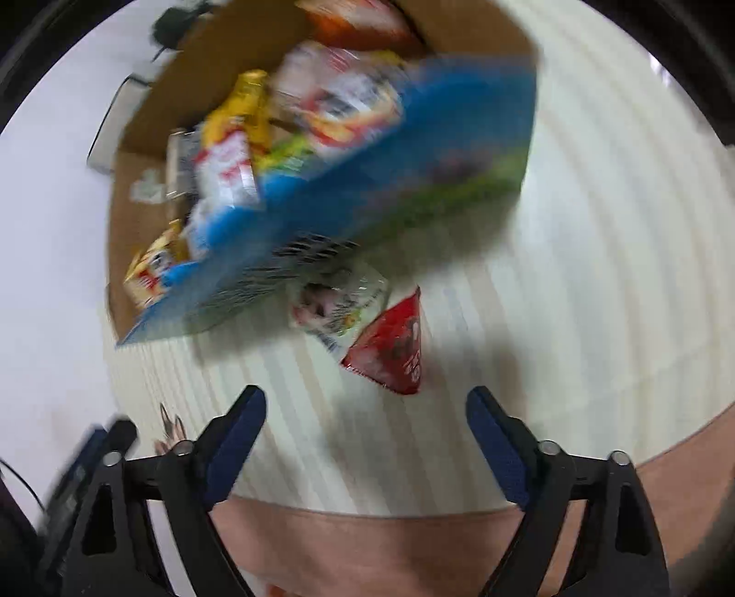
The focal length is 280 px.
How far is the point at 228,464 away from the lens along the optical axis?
7.5 cm

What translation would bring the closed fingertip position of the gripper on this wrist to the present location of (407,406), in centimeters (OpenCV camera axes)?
(3.3, 4.4, 8.8)

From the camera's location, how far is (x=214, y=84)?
0.781ft

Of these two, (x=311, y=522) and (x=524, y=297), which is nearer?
(x=524, y=297)

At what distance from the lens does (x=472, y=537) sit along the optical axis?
0.185 metres

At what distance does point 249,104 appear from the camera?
0.738 ft

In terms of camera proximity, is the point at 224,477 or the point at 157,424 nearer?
the point at 224,477

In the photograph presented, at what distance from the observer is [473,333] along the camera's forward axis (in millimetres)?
193

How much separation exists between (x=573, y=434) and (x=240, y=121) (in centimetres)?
40.6

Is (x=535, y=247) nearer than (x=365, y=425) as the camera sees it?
Yes

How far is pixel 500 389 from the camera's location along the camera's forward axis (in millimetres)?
184

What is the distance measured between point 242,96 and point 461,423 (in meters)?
0.382

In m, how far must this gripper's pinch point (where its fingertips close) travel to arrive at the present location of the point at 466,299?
0.103

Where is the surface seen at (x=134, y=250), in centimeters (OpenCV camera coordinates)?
(-29.2, -7.0, 26.8)

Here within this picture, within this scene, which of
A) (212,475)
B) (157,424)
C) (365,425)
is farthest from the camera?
(157,424)

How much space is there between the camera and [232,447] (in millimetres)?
80

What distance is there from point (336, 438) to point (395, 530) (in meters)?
0.119

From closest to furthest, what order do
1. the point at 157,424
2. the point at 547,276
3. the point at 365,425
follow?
1. the point at 547,276
2. the point at 365,425
3. the point at 157,424

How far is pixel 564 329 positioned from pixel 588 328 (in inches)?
0.78

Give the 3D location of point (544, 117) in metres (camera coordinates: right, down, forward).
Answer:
(0.138, -0.144, 0.151)

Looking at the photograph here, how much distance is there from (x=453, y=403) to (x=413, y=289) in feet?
0.303

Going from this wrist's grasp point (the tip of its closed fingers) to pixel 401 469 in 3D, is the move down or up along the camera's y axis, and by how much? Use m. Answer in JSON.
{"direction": "down", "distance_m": 0.108}

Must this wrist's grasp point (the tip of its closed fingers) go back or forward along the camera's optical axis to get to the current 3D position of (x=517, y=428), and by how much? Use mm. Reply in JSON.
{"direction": "back", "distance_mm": 49}

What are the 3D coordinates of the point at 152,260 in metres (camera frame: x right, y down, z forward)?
(-0.206, -0.043, 0.217)

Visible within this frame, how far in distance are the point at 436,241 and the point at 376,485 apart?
8.83 inches

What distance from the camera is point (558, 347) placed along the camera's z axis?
16.4cm

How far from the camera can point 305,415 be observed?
26.6 cm
